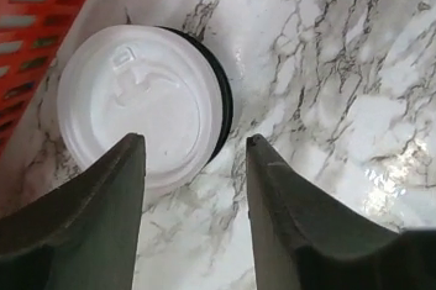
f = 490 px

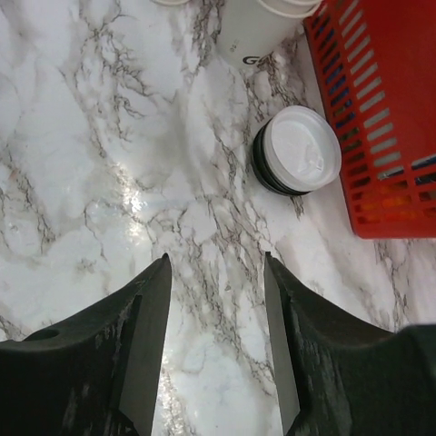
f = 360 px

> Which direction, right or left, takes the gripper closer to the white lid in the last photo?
right
